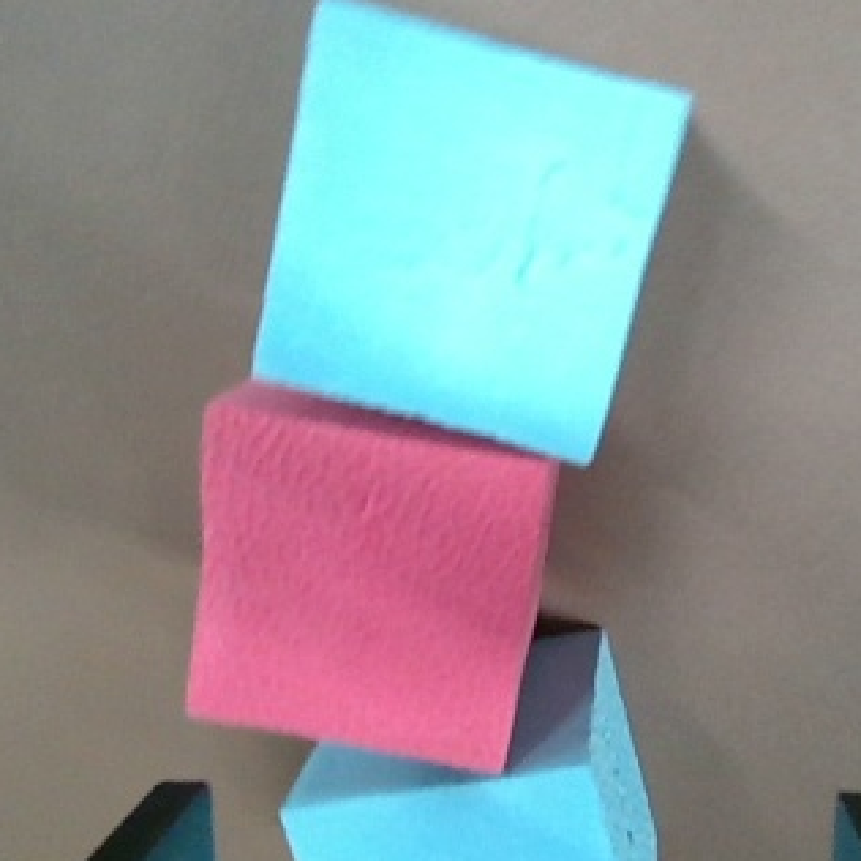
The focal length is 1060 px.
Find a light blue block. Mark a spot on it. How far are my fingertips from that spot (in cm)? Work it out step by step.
Where the fingertips would meet: at (525, 846), depth ≈ 16.4 cm
Light blue block: at (478, 183), depth ≈ 16.5 cm
Forward = object depth − fingertip depth = 16.5 − 16.4 = 0.1 cm
Right of the fingertips ≈ -0.7 cm
Down from the fingertips ≈ -10.3 cm
Distance = √(forward² + right² + down²) = √(0.1² + (-0.7)² + (-10.3)²) = 10.3 cm
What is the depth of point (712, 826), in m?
0.259
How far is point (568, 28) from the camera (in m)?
0.212
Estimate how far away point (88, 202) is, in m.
0.227
